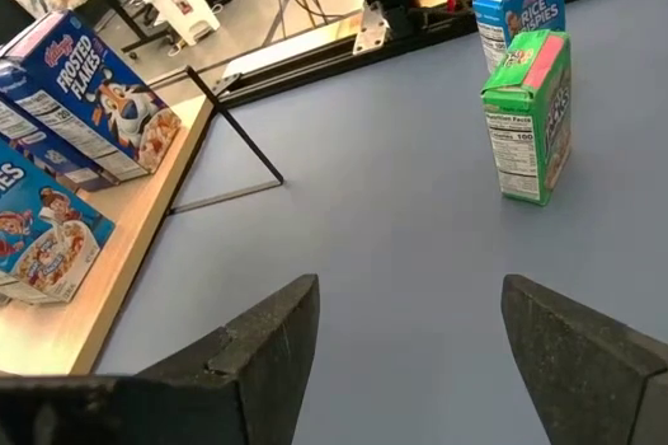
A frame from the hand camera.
Prompt: Exercise: find the lateral displacement from the fingertips to the blue box near (516, 10). [centimetres] Number only. Use signs: + is right.
Response: +11.6

Prompt: Exercise: find the lateral displacement from the fingertips to the pink strip near (550, 50). [centimetres] Number only. Positive means right.
Response: +11.4

Prompt: Vertically, in the tool's frame, how far is it from the tool tip's line to the pink strip near (550, 50)? [centimetres] Number only. Count up as positive.
Response: +7.0

Prompt: vertical distance from gripper axis to the blue box near (516, 10) (gripper frame)? [centimetres] Number only. Positive means up.
Response: +10.7

